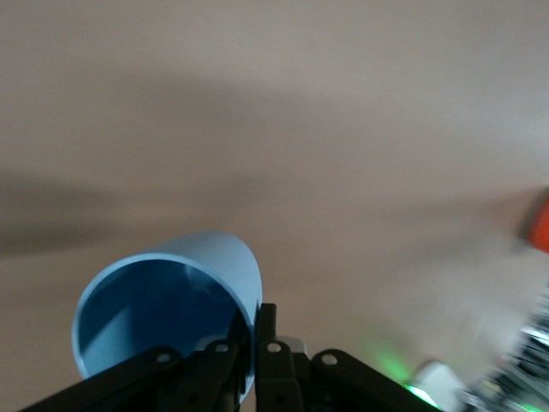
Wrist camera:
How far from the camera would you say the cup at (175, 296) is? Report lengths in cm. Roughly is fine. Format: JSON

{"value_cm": 21}

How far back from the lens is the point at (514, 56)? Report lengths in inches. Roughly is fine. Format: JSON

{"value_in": 22}

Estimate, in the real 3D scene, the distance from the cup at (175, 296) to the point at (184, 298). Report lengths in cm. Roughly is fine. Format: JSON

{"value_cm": 1}

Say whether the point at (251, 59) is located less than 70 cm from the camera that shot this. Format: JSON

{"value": true}

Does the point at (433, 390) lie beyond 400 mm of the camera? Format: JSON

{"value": true}

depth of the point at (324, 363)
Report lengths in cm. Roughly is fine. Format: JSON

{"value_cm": 11}

